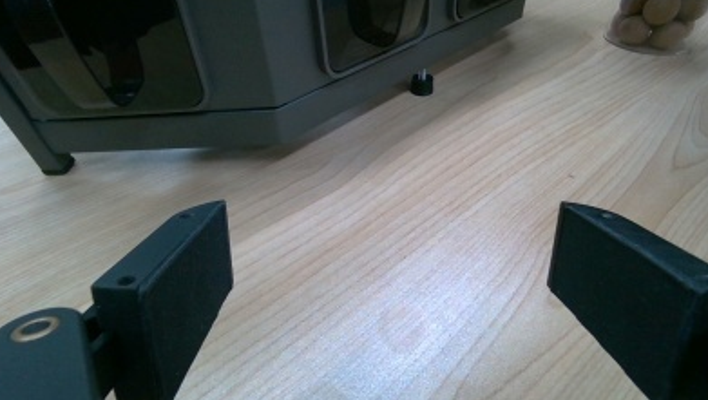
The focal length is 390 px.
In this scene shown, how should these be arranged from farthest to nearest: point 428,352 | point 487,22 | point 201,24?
point 487,22, point 201,24, point 428,352

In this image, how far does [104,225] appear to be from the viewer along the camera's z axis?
0.506 ft

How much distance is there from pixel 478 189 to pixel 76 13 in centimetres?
15.5

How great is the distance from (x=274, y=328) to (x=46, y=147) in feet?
0.44

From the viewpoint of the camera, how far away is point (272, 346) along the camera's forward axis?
0.12 m

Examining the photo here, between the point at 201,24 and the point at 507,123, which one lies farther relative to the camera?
the point at 507,123

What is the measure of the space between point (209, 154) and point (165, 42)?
0.206ft

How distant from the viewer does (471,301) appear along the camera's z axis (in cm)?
12.6

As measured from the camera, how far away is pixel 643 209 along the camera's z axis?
0.509 feet

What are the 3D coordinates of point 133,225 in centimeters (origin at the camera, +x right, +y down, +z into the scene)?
(-8.7, 1.0, 15.4)

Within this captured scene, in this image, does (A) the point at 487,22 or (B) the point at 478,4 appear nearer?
(B) the point at 478,4

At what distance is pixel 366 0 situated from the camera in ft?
0.51

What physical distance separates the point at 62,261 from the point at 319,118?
112 millimetres

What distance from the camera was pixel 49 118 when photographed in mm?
162

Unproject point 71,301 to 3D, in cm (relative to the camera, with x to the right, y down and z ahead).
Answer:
(-9.3, 3.3, 12.8)

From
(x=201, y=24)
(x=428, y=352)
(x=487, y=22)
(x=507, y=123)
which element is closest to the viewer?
(x=428, y=352)

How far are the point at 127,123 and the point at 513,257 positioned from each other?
0.16 metres

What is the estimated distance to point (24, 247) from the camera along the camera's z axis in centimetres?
14.7

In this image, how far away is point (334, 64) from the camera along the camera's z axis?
0.531 feet

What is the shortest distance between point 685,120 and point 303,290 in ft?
0.70

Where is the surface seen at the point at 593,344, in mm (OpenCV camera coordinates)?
(70, 42, 114)

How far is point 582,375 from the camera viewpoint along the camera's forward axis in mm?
107
